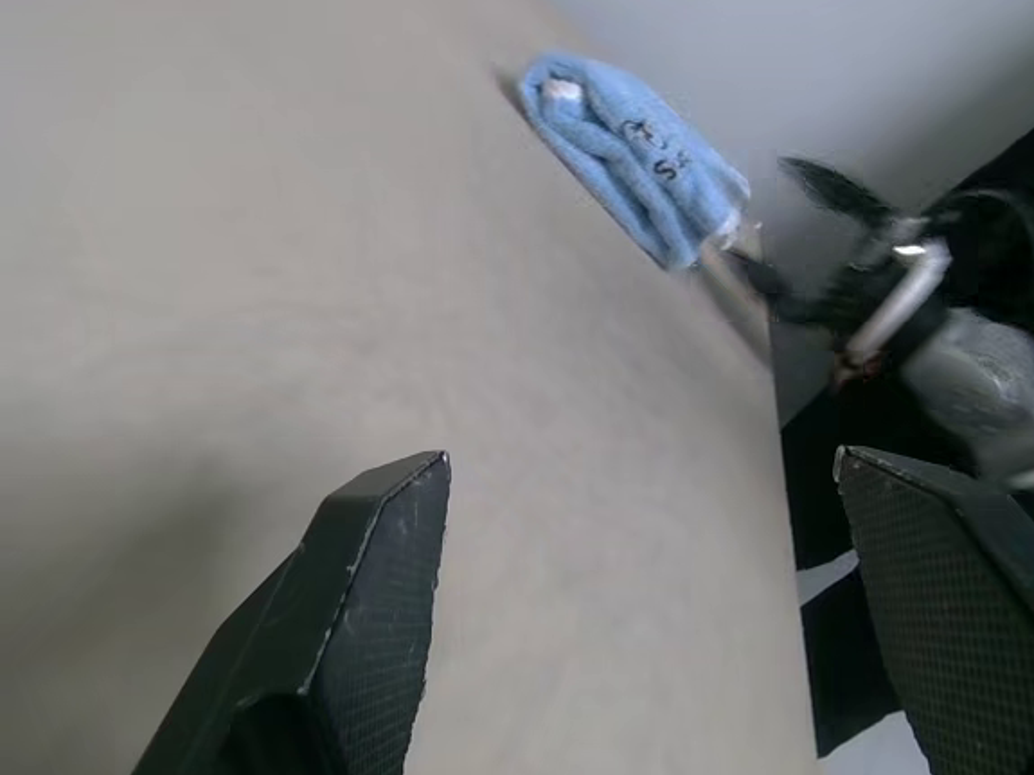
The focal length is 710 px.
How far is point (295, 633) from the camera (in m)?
0.062
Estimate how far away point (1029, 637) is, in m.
0.062
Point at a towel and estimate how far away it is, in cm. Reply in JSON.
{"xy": [673, 193], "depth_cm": 42.7}
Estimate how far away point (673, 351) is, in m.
0.384
